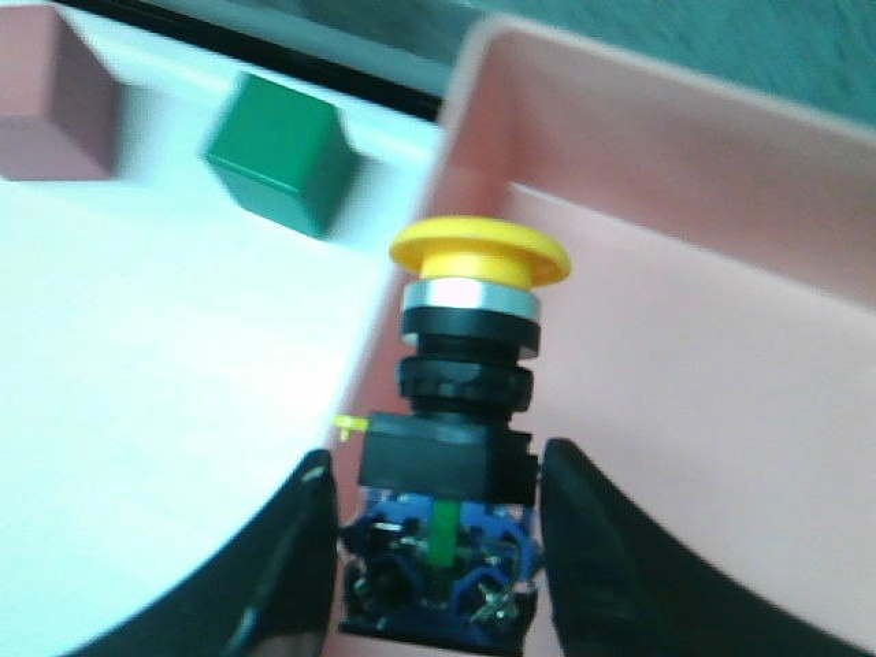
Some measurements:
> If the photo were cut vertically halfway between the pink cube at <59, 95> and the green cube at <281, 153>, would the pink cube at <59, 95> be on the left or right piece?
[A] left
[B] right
[A]
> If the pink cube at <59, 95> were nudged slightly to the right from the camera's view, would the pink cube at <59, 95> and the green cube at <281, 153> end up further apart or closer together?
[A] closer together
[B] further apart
[A]
